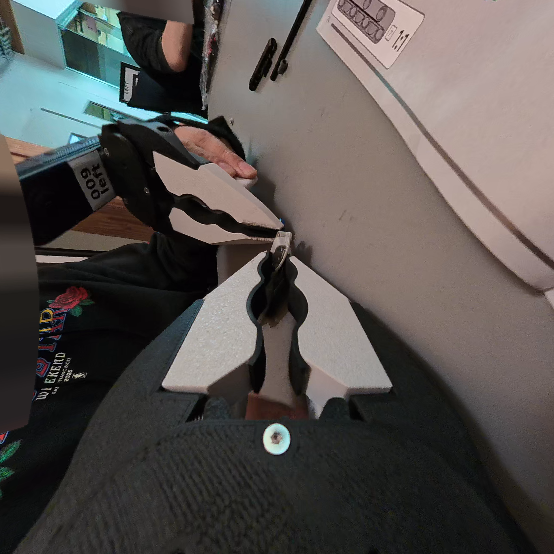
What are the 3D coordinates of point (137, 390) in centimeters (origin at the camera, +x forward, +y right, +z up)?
(6.3, -3.8, -3.1)

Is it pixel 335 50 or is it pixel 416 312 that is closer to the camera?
pixel 416 312

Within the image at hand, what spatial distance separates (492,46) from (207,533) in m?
0.12

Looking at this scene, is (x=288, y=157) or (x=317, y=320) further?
(x=288, y=157)

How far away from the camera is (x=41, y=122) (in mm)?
3103

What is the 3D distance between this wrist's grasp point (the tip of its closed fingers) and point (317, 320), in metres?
0.07

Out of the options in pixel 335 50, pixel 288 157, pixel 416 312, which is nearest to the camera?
pixel 416 312

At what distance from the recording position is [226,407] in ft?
0.19

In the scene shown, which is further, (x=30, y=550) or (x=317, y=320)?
(x=317, y=320)

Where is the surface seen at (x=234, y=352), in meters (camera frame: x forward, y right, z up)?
(0.073, -0.013, -0.024)

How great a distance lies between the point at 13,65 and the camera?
3.30 meters

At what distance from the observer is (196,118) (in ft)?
3.63

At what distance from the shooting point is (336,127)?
0.430ft

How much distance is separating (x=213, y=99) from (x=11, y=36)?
5.62m

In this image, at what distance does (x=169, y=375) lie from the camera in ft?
0.22

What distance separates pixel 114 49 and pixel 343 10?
19.083ft

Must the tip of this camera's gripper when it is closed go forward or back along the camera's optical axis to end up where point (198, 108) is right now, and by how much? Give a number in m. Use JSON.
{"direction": "forward", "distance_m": 0.929}

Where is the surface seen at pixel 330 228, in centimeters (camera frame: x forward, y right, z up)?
(12.7, 2.9, 2.6)

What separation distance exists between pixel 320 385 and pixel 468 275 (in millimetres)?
55

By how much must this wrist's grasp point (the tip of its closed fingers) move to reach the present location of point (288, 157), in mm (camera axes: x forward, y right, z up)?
(26, 9, 78)

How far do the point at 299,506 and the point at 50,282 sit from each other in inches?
17.97

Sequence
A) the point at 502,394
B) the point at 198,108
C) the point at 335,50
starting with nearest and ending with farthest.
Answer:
the point at 502,394 → the point at 335,50 → the point at 198,108

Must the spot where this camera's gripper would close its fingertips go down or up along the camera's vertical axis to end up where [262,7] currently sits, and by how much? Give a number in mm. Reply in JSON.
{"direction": "up", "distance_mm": 298}

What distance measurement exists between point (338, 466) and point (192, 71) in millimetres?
1306

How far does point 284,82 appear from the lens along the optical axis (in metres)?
0.20

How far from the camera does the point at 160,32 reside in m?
0.87

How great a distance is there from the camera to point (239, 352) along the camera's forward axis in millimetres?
73
